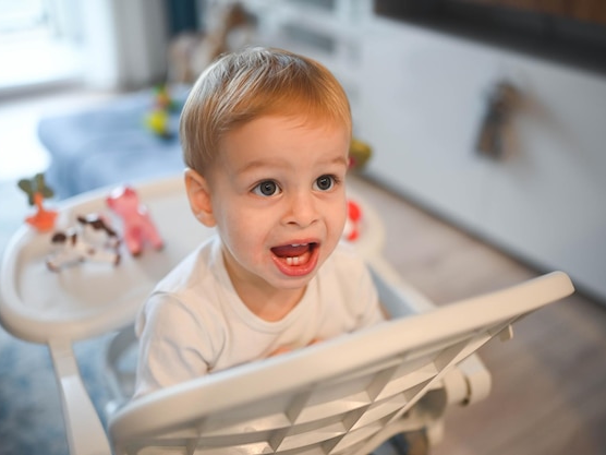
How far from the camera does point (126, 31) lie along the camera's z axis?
2762mm

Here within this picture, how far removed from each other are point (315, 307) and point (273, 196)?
0.72 ft

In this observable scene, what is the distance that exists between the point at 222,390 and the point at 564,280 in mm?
290

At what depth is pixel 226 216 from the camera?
1.95 feet

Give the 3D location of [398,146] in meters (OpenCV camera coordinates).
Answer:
(0.31, -0.26, 1.89)

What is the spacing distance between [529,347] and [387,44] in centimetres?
100

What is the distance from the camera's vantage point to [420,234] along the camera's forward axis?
5.86 ft

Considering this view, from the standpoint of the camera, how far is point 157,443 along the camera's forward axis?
1.44ft

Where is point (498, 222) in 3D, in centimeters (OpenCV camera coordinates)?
(56, -2, 166)

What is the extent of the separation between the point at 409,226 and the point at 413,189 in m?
0.15

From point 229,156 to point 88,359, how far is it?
0.90 meters

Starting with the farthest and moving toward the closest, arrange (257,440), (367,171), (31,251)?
(367,171) → (31,251) → (257,440)

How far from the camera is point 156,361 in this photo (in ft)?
2.07

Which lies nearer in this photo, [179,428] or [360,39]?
[179,428]

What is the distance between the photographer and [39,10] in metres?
2.95

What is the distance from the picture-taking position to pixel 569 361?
1.32 meters

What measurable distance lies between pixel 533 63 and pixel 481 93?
0.55 ft

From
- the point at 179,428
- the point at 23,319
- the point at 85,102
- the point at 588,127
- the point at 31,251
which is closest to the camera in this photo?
the point at 179,428

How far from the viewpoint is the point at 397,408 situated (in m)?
0.56

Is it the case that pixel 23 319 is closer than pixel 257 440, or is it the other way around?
pixel 257 440

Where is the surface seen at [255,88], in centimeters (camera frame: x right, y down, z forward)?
(-5, -13, 55)

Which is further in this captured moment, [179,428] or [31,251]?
[31,251]

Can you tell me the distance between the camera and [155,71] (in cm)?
299
